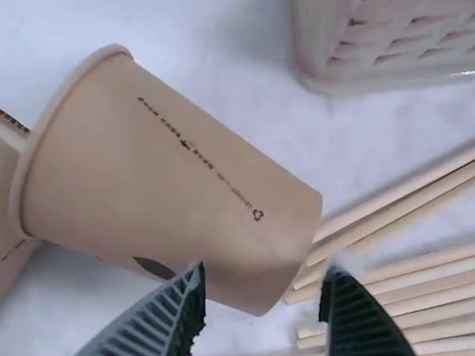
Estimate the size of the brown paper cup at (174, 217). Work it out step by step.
Real size ≈ 9.2 cm
Opposite edges: (41, 117), (280, 296)
Size in the image = sqrt((280 - 41)^2 + (296 - 117)^2) = 299 px
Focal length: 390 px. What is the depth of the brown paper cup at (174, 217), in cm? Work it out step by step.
Distance = focal length * real size / size in the image = 390 * 9.2 / 299 = 12.0 cm
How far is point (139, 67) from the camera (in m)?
0.126
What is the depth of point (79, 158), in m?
0.113
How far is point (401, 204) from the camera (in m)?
0.171
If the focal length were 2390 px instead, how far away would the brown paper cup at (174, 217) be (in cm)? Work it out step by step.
Distance = focal length * real size / size in the image = 2390 * 9.2 / 299 = 73.5 cm
